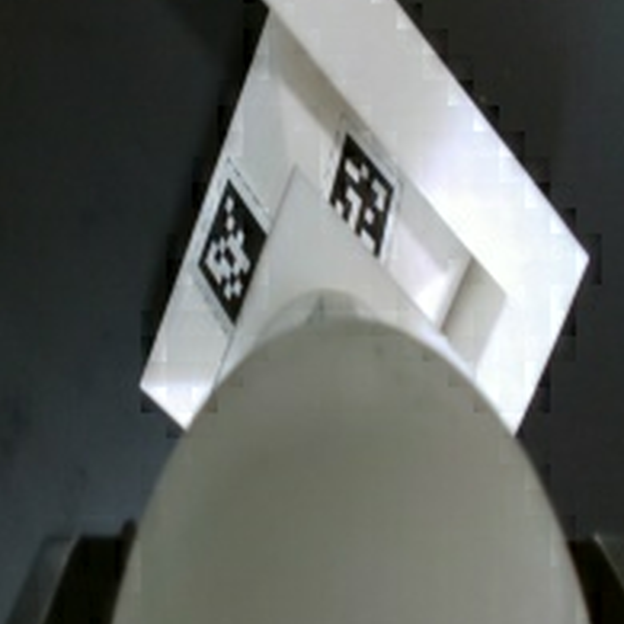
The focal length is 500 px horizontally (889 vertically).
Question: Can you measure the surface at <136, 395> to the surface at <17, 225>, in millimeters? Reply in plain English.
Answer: Just about 53 mm.

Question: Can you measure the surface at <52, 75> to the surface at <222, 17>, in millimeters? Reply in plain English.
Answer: Just about 58 mm.

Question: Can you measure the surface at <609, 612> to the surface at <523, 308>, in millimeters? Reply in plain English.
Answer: Just about 92 mm.

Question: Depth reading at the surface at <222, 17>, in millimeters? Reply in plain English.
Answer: 172 mm.

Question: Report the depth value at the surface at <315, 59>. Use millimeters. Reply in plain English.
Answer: Maybe 149 mm.

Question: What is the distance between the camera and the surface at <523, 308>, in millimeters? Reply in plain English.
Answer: Looks like 173 mm.

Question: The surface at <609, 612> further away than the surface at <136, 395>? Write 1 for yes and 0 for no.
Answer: 0

